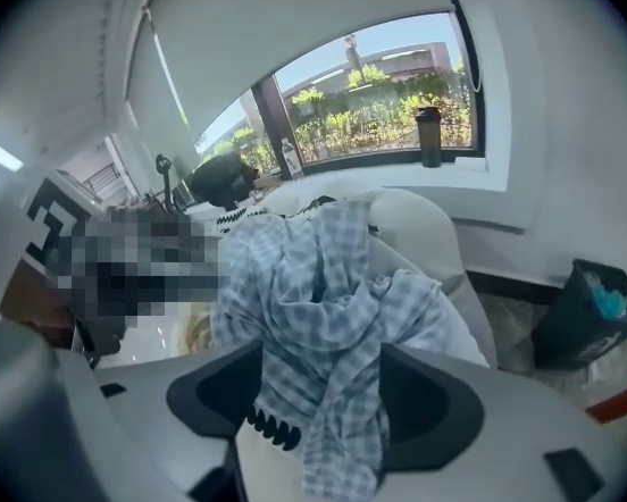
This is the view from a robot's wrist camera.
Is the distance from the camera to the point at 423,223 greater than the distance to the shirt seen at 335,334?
Yes
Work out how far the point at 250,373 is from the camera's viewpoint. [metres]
Somewhere near 0.067 metres.
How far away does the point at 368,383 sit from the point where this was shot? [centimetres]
14.3 centimetres from the camera.
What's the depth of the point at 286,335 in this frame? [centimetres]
The camera is 16.7 centimetres from the point at 286,335.
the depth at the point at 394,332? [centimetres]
Estimated at 16.1 centimetres.
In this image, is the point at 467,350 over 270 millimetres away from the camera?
No
